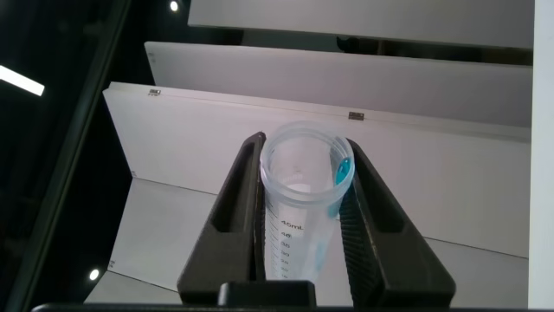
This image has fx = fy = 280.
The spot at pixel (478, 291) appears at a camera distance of 34.2 inches.
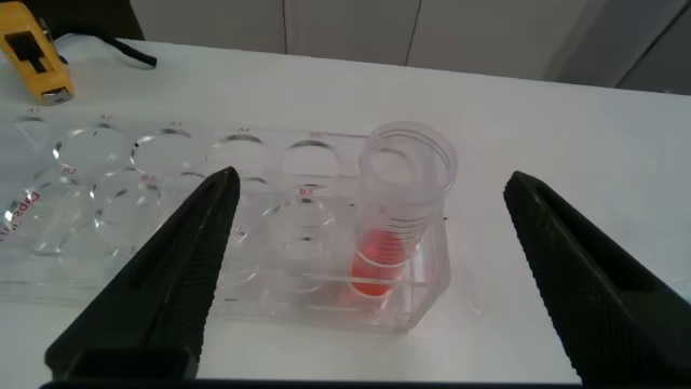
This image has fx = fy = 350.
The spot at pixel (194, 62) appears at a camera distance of 12.6 inches.
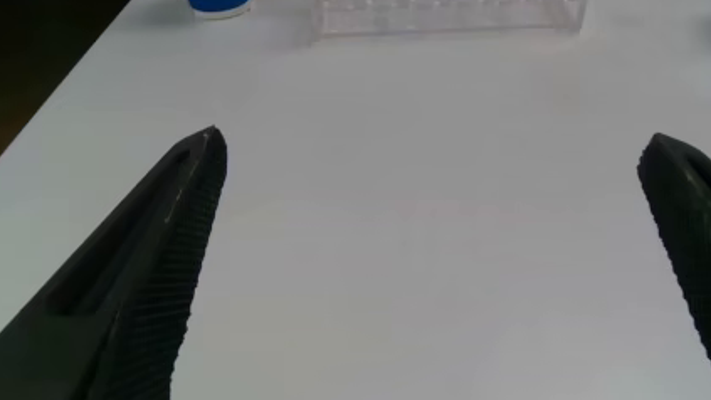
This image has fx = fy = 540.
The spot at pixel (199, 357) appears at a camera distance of 10.0 inches.
